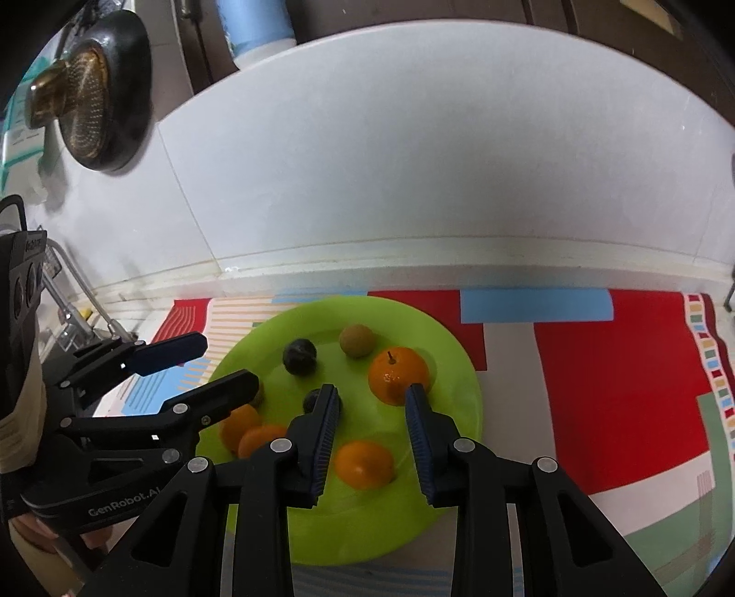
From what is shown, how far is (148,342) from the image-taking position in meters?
0.318

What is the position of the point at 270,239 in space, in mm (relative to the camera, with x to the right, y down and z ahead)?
(-103, -79, 269)

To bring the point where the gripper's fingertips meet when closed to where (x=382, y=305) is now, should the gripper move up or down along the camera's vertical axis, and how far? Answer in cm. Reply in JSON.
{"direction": "up", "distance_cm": 4.5}

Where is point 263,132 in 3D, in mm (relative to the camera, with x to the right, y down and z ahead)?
(-90, -154, 187)

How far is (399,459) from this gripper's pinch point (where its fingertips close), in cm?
6.2

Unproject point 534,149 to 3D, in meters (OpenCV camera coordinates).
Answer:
(0.123, -0.126, 0.161)

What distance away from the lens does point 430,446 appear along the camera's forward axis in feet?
0.256

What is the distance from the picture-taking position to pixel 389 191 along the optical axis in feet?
0.704

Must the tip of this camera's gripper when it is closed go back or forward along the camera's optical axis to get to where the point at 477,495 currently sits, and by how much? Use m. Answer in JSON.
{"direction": "back", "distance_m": 0.073}

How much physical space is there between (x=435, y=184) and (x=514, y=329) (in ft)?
0.448

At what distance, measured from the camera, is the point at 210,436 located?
0.181 meters

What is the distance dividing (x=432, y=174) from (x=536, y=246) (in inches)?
4.42

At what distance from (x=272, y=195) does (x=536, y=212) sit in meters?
0.233

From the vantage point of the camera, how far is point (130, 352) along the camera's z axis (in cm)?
12.1

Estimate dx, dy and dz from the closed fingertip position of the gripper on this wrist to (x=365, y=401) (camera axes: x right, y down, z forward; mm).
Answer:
(-6, 25, 69)

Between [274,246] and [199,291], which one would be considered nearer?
[274,246]

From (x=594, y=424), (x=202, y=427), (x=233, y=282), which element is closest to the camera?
(x=202, y=427)

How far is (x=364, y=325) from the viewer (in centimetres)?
22.2

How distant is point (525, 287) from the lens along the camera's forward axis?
0.232 meters

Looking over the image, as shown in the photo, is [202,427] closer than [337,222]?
Yes

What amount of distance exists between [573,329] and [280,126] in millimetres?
300

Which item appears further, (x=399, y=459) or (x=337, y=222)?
(x=337, y=222)

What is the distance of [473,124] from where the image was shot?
160 mm

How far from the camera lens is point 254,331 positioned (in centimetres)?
25.1

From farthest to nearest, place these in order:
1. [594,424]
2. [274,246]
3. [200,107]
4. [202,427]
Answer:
[274,246] → [200,107] → [594,424] → [202,427]

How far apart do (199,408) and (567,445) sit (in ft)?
0.705

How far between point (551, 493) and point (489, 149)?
212 mm
